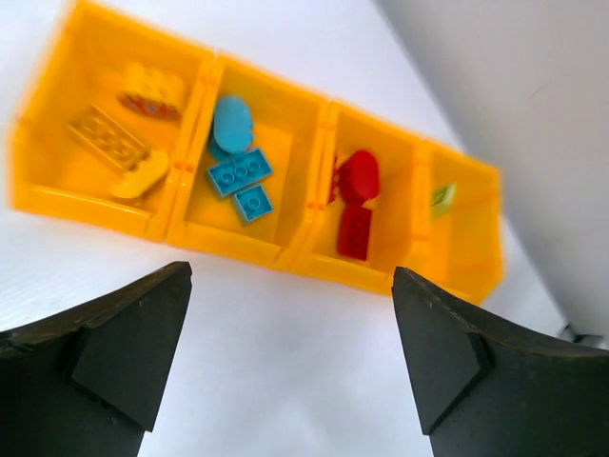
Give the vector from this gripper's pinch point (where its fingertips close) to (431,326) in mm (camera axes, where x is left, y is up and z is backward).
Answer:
(-41, -9, 46)

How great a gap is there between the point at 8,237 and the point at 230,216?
192mm

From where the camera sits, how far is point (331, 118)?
37.9 cm

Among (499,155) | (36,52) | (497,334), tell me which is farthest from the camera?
(499,155)

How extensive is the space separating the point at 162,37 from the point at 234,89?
79mm

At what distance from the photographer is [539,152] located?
52.1cm

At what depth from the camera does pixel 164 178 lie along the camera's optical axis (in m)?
0.352

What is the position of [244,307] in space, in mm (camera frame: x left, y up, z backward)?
(61, -76, -379)

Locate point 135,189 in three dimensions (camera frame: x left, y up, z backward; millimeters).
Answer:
(151, 37, -332)

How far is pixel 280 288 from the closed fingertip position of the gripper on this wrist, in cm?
25.4

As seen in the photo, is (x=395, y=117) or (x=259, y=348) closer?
(x=259, y=348)

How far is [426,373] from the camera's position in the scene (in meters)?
0.107

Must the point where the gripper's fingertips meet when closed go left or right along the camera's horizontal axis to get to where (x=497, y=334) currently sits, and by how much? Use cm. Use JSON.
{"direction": "right", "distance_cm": 4.7}

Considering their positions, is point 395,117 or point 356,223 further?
point 395,117

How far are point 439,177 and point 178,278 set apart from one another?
41.4 centimetres

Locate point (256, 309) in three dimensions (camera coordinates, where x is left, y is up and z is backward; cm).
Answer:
(4.9, -8.0, -38.4)

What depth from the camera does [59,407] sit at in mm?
72

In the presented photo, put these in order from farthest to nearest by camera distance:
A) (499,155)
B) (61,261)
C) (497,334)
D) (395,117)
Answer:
(499,155), (395,117), (61,261), (497,334)

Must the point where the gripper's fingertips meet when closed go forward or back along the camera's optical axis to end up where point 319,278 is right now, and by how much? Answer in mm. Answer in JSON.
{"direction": "forward", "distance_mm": 240}

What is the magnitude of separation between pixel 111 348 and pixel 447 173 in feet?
1.478

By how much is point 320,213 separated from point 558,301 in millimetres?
473

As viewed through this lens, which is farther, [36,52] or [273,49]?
[273,49]

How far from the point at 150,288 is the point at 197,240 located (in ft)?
0.760

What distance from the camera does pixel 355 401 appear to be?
40.3 centimetres

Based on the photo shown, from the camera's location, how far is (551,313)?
555 mm

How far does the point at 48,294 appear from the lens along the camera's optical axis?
1.038ft

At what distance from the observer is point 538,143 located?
0.516 metres
